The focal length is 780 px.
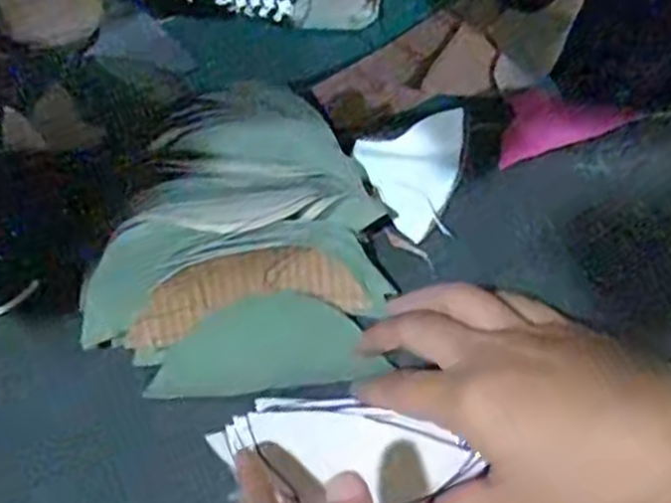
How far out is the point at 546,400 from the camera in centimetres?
25.6

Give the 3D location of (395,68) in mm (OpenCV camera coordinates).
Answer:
(38, -116, 496)

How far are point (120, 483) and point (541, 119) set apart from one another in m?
0.295

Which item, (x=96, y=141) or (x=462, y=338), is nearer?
(x=462, y=338)

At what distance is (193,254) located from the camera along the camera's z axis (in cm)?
34.4

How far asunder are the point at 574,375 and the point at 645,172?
0.204 m

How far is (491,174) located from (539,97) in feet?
0.234

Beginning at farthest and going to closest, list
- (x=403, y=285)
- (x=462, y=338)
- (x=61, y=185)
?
1. (x=61, y=185)
2. (x=403, y=285)
3. (x=462, y=338)

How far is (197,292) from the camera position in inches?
14.01

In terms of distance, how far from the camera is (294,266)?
1.171ft

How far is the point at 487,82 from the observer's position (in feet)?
1.577

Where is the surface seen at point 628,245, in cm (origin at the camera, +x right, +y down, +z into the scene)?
(14.9, -0.3, 39.9)

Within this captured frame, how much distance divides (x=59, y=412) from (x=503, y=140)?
272mm

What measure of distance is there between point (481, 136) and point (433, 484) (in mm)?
214

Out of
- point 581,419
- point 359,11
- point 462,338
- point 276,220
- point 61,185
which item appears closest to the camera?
point 581,419

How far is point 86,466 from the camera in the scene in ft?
1.150

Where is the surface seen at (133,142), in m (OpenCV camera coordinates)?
(-0.120, -0.065, 0.463)

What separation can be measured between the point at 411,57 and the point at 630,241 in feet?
0.613

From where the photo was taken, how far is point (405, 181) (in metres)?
0.416

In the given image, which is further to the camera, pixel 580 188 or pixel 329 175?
pixel 580 188

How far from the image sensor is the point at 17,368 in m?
0.377

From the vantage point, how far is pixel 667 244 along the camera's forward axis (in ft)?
1.297

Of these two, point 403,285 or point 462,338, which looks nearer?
point 462,338
